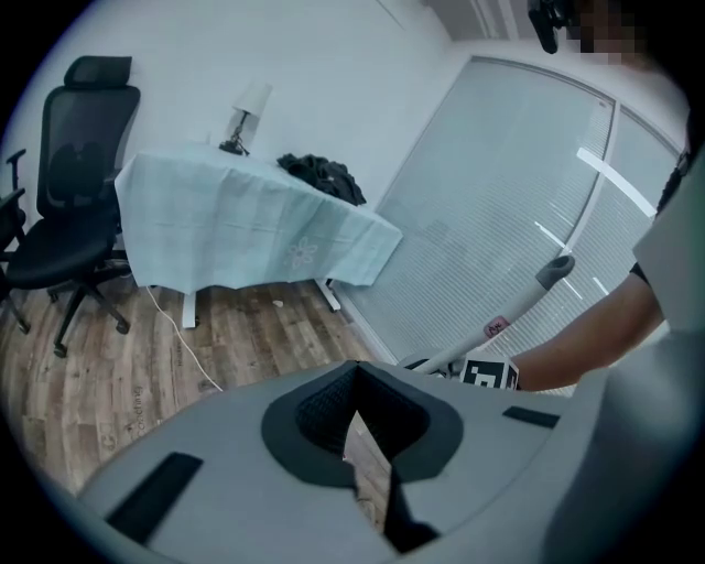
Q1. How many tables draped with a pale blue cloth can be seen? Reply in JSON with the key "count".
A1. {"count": 1}

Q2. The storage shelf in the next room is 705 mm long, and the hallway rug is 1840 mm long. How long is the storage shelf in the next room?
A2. The storage shelf in the next room is 705 mm long.

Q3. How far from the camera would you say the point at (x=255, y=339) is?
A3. about 0.791 meters

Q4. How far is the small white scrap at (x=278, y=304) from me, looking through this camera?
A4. about 1.061 meters

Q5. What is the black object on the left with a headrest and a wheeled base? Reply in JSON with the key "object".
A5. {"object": "office chair"}

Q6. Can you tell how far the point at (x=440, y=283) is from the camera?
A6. about 0.900 meters

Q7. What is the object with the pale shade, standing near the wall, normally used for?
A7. It is normally used to give light.

